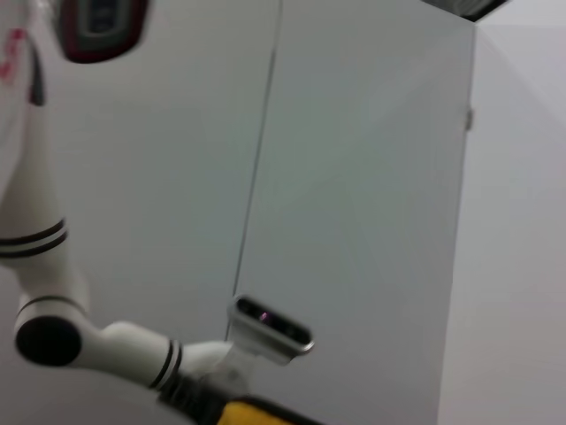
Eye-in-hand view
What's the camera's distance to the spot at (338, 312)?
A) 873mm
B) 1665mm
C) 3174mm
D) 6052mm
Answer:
A) 873mm
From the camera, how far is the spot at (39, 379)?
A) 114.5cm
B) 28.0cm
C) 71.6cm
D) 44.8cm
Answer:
C) 71.6cm
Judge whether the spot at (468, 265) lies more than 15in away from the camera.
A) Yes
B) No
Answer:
A) Yes
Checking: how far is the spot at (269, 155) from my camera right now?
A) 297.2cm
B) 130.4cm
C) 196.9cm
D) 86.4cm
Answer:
D) 86.4cm
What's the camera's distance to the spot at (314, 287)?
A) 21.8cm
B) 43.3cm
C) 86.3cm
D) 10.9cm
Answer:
C) 86.3cm
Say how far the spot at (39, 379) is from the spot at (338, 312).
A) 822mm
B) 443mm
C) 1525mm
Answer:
B) 443mm
